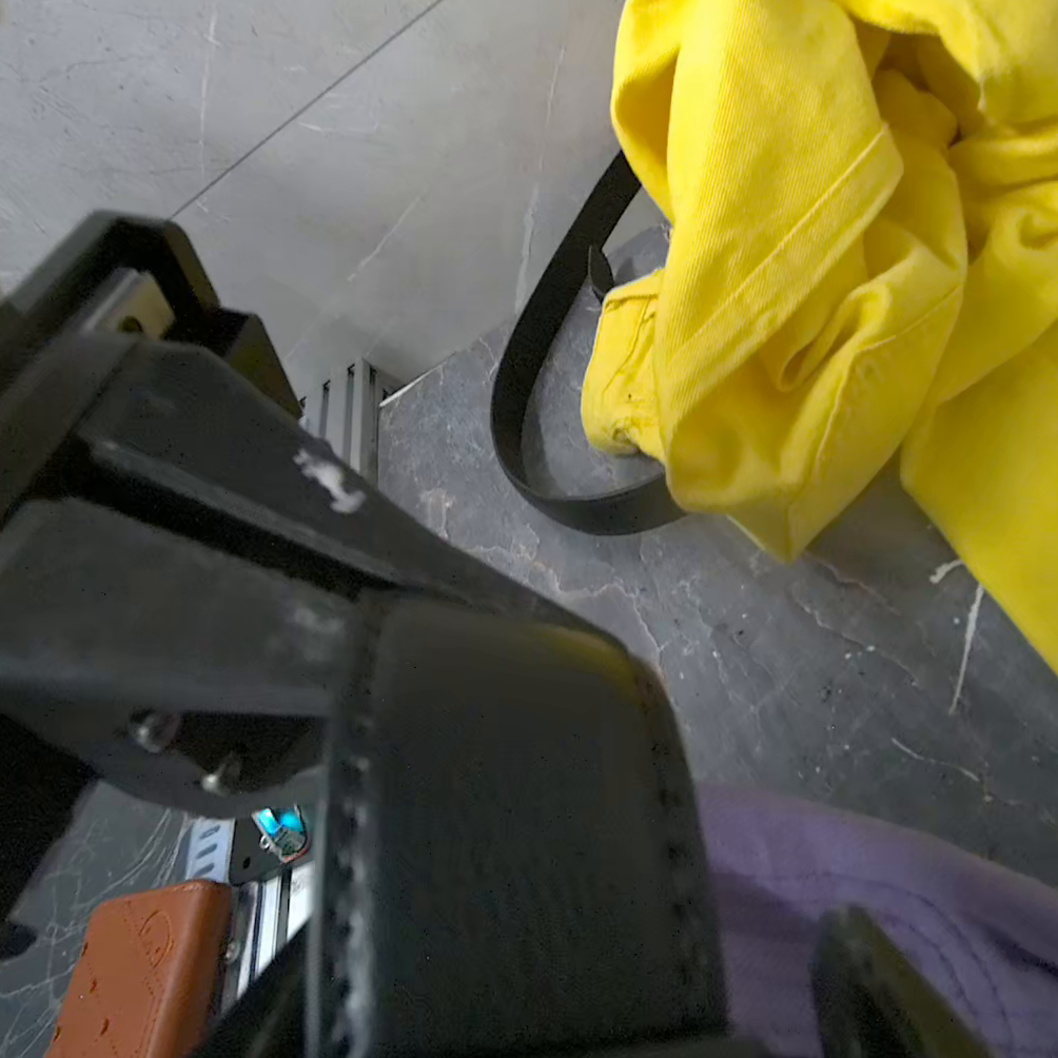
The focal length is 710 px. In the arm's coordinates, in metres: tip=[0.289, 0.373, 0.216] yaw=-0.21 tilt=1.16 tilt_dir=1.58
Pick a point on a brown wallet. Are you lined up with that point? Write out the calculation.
Brown wallet: pixel (145, 973)
Spot straight below the gripper: (858, 1039)
Offset right in the picture ~ -0.349 m
Offset up in the picture ~ 0.030 m
Picture right, in the arm's axes = (cos(yaw), sin(yaw)) = (cos(-0.21), sin(-0.21)) = (0.978, -0.208)
Picture up, in the arm's axes = (-sin(yaw), cos(yaw)) = (0.208, 0.978)
Move = offset right * picture right + offset up * picture up = -0.349 * (0.978, -0.208) + 0.030 * (0.208, 0.978) = (-0.335, 0.102) m
Target = tip + move = (0.289, 0.373) + (-0.335, 0.102) = (-0.046, 0.475) m
Distance to move = sqrt((-0.335)**2 + 0.102**2) = 0.350 m
Lined up (within 0.02 m)? 0.350 >= 0.02, so no
